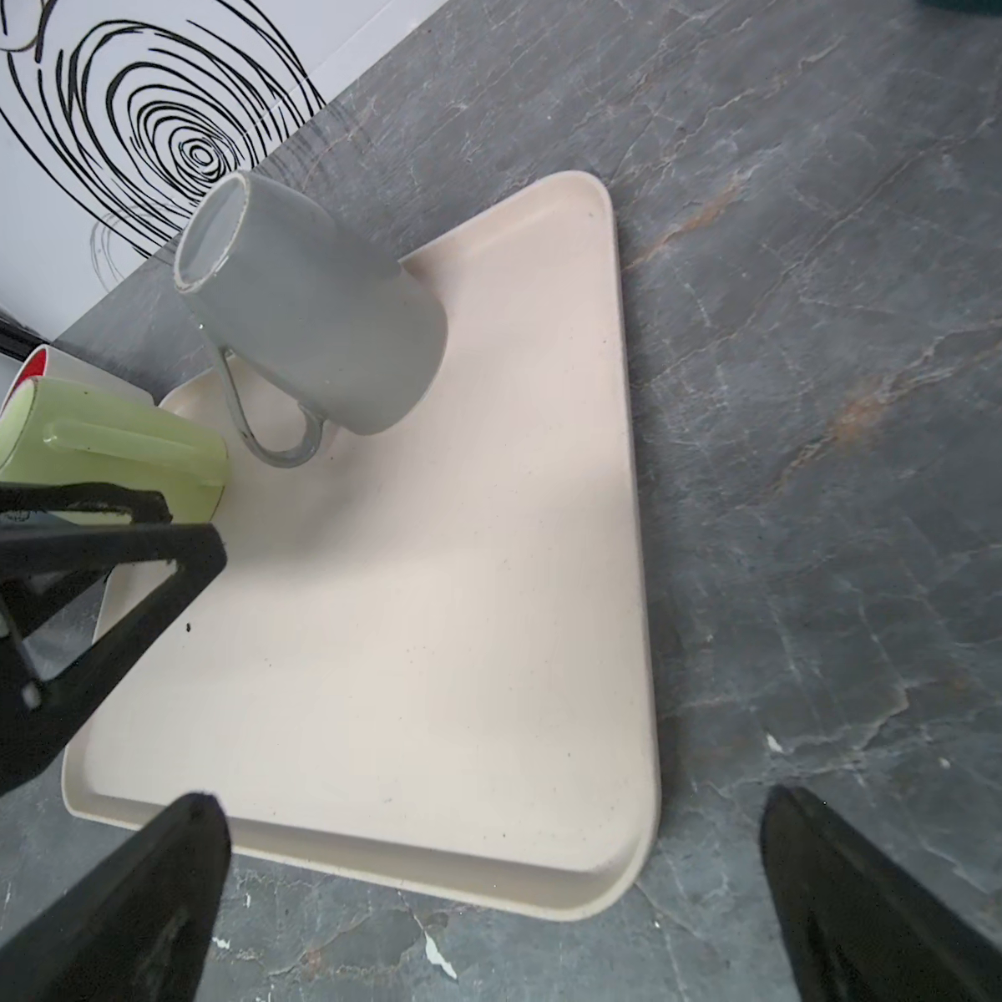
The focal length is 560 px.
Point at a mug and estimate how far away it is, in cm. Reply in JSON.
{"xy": [301, 301], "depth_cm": 22.7}
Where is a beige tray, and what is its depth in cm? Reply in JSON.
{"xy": [401, 694], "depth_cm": 23.3}
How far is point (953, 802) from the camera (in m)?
0.13
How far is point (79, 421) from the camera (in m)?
0.30
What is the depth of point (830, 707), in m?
0.15
